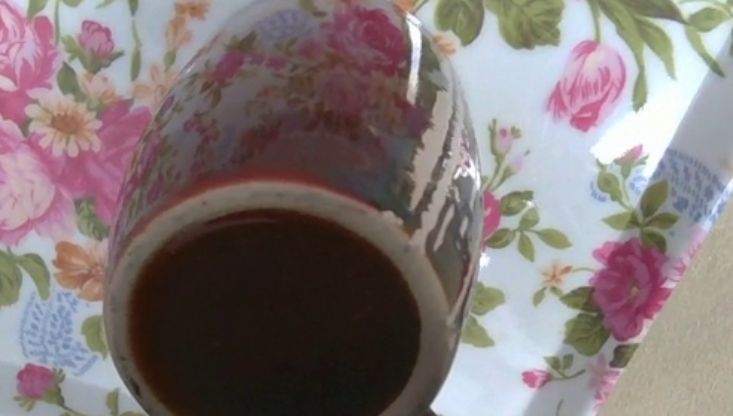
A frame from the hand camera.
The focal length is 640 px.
Let me know the depth of the point at x=729, y=15. I need it in millimeters. Leave out the unit.

144

Work out how far the point at x=91, y=230 is from the camera's viewpoint. I need it in millimeters. Leave out the unit.

164

Distance to the point at x=553, y=108 exceeds distance to the point at x=201, y=242 by how much? I need it in millimeters. Leave out the unit.

70

Find the distance between the point at x=245, y=301 and the camera. I need it in millimeters. Leave out the unit.

84

